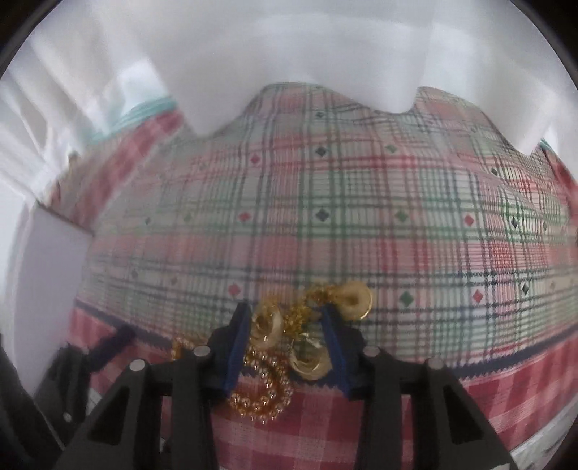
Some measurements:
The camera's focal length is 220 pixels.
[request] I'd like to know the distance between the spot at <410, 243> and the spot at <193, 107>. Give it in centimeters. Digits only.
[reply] 20.8
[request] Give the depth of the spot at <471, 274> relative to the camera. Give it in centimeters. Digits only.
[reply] 10.8
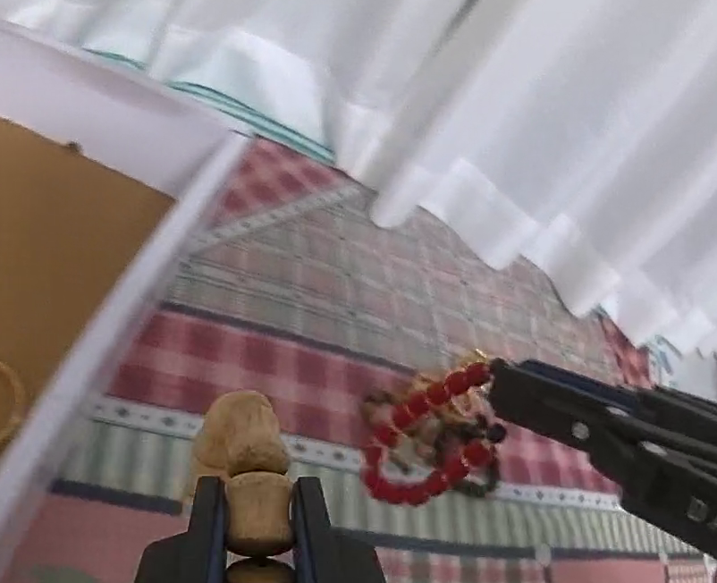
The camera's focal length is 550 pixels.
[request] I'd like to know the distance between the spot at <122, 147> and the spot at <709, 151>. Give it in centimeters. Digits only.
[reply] 68.9
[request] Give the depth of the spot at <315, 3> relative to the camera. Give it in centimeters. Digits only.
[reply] 57.7
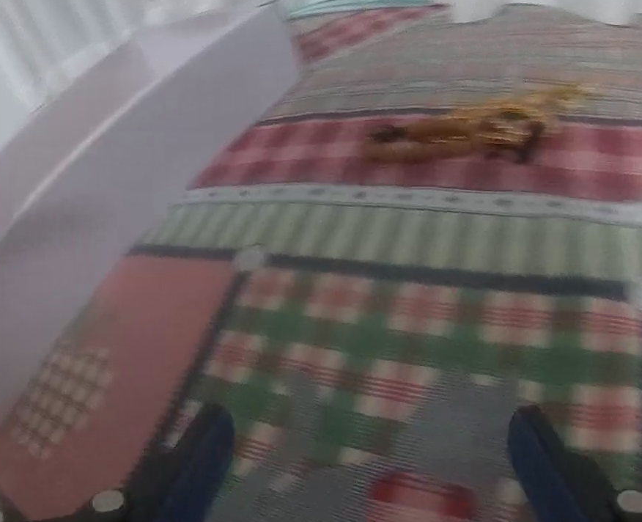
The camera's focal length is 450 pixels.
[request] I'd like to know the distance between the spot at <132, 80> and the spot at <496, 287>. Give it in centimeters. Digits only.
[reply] 60.5
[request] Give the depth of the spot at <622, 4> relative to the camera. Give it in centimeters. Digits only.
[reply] 34.9
